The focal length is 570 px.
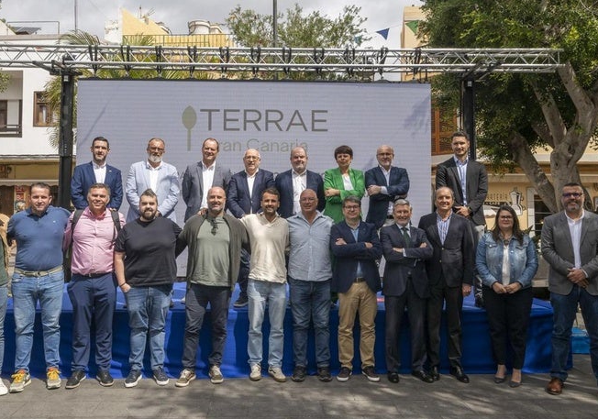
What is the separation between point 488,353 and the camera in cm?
539

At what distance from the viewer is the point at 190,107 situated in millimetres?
8227

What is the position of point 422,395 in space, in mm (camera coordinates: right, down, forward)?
(1014, 1532, 4703)

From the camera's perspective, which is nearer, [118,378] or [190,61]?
[118,378]

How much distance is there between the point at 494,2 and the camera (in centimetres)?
1021

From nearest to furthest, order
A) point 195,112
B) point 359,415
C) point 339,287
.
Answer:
point 359,415 → point 339,287 → point 195,112

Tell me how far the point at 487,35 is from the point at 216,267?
7099 mm

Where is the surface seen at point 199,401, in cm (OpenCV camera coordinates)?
(-79, 152, 448)

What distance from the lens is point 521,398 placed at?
4.70m

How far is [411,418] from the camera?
164 inches

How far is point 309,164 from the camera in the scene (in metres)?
8.29

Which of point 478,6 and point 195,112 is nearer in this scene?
point 195,112

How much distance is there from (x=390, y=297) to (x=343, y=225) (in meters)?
0.76

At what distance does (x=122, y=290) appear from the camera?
474 cm

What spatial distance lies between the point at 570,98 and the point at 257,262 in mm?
9450

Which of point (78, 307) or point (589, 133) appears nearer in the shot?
point (78, 307)

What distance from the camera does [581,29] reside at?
29.0 feet

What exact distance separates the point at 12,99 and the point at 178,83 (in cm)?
1668

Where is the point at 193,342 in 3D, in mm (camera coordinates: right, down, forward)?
(-920, 1165, 4953)

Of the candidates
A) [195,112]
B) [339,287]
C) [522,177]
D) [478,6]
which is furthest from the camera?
[522,177]

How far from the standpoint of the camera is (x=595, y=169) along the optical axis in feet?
66.2

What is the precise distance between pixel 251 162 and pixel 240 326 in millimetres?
1604

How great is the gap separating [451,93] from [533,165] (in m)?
2.46
